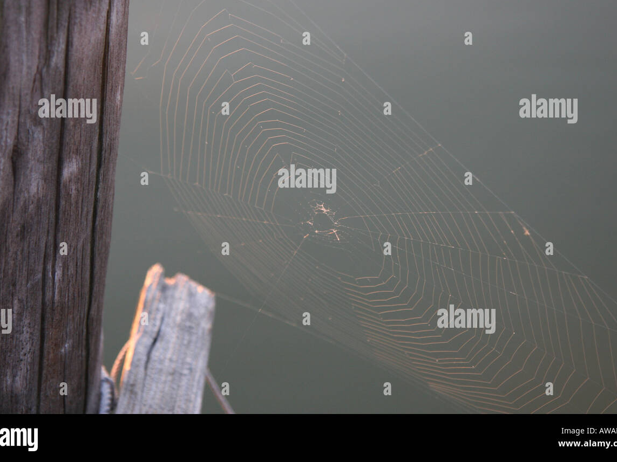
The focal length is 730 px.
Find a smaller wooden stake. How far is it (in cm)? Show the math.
Position in the image: (167, 346)
Edges: (155, 412), (181, 275)
Span in the image = √((181 − 155)² + (412 − 275)²) = 139 px
True span ≈ 15.0 cm
Distance = focal length × true span / span in the image = 730 × 15.0 / 139 = 78.8 cm
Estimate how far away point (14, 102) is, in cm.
74.3
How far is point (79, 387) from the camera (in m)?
0.86
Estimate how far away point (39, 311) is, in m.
0.81
